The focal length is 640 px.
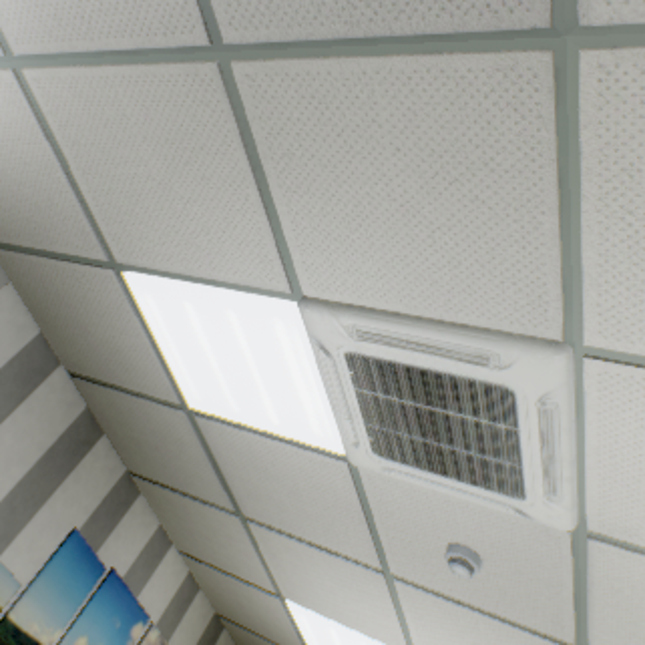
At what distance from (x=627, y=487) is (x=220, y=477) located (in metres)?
2.42

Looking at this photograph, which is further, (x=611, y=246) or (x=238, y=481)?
(x=238, y=481)

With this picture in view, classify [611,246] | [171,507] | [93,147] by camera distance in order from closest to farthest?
[611,246] → [93,147] → [171,507]

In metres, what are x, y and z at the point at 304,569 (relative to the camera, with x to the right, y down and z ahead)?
(-0.11, 1.49, 4.40)

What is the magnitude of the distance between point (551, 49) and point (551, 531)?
2039mm

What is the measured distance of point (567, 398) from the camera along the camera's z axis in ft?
7.09

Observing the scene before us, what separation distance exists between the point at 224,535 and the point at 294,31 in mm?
3780

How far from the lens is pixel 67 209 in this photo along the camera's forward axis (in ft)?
9.33

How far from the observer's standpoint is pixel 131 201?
2.58 metres

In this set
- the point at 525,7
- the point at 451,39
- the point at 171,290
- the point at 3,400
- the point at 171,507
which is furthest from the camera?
the point at 171,507

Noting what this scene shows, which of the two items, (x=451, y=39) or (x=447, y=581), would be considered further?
(x=447, y=581)

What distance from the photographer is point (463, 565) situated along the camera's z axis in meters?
3.18

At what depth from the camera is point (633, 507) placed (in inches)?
95.8

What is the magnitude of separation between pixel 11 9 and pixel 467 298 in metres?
1.87

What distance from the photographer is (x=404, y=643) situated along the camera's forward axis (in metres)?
4.42

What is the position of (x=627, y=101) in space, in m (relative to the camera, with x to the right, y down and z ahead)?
(0.71, -0.51, 1.41)

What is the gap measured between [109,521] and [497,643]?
2.60m

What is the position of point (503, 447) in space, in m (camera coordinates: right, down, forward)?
(0.66, 0.43, 2.45)

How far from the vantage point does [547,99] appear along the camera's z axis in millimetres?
1489

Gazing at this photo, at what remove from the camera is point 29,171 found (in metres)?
2.78

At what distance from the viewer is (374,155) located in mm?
1849

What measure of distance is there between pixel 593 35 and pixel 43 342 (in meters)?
3.52
